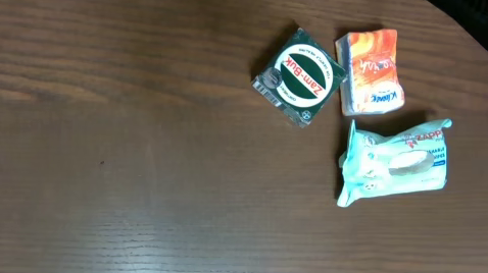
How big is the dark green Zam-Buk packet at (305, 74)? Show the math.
True size ≈ 6.6 cm
Edges: (277, 106), (325, 52)
Apparent size = √((325 - 277)² + (106 - 52)²) = 72 px
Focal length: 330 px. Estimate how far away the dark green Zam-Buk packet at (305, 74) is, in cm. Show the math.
Distance = focal length × true size / apparent size = 330 × 6.6 / 72 = 30.2 cm
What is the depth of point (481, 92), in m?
0.353
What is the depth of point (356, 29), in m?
0.327
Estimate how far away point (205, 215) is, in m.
0.315
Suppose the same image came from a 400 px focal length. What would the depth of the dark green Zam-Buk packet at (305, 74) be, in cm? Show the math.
Distance = focal length × true size / apparent size = 400 × 6.6 / 72 = 36.7 cm
